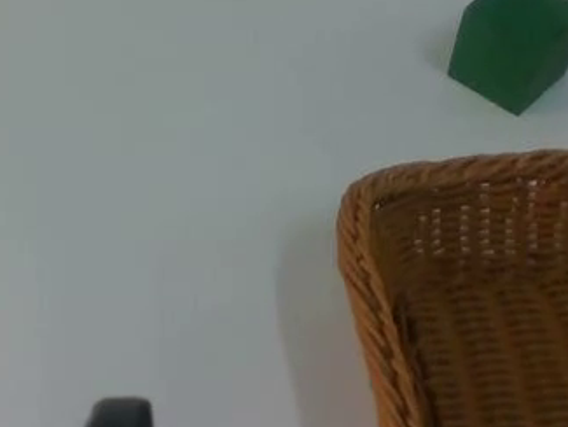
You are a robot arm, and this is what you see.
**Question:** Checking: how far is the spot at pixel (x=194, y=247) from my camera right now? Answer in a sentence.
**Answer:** Measured from the camera, the spot at pixel (x=194, y=247) is 53.5 cm away.

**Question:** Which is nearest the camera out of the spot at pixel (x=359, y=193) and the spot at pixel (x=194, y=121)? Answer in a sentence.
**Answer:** For the spot at pixel (x=359, y=193) versus the spot at pixel (x=194, y=121), closer to the camera is the spot at pixel (x=359, y=193).

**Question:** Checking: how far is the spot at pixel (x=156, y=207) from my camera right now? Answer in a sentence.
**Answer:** The depth at the spot at pixel (x=156, y=207) is 55.0 cm.

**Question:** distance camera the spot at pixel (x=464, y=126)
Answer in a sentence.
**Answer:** The z-distance from the camera to the spot at pixel (x=464, y=126) is 60.3 cm.

